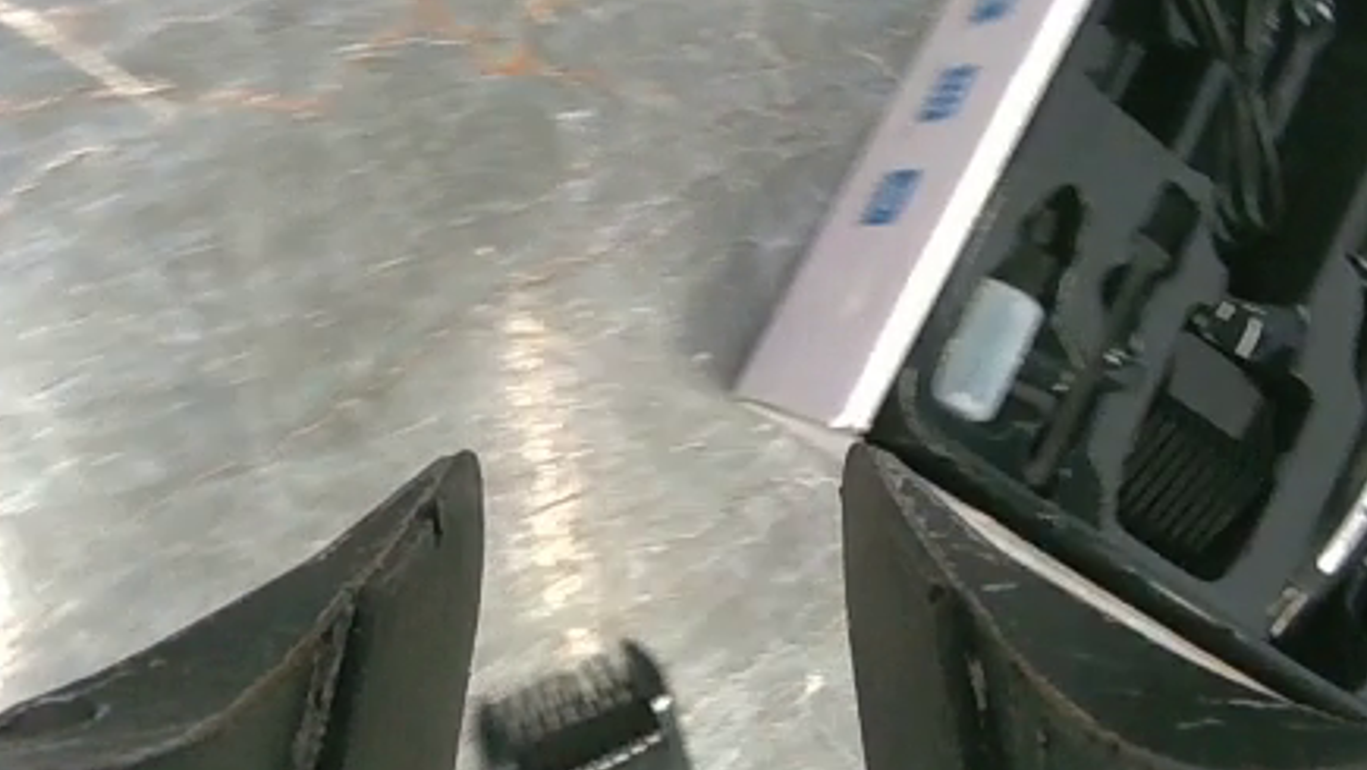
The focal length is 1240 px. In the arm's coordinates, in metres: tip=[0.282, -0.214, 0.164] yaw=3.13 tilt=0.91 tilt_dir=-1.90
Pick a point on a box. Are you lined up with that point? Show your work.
Box: at (1302, 152)
Where the gripper would land if lowered vertically: (431, 391)
Error right in the picture ≈ 0.239 m
Error up in the picture ≈ 0.062 m
Picture right, in the arm's axes = (cos(yaw), sin(yaw)) = (cos(3.13), sin(3.13)) = (-1.000, 0.012)
Picture up, in the arm's axes = (-sin(yaw), cos(yaw)) = (-0.012, -1.000)
Move = error right × picture right + error up × picture up = 0.239 × (-1.000, 0.012) + 0.062 × (-0.012, -1.000) = (-0.240, -0.059) m
Goal = tip + move = (0.282, -0.214) + (-0.240, -0.059) = (0.042, -0.273) m
Distance to move = √((-0.240)² + (-0.059)²) = 0.247 m
Lined up (within 0.02 m)? 0.247 ≥ 0.02, so no
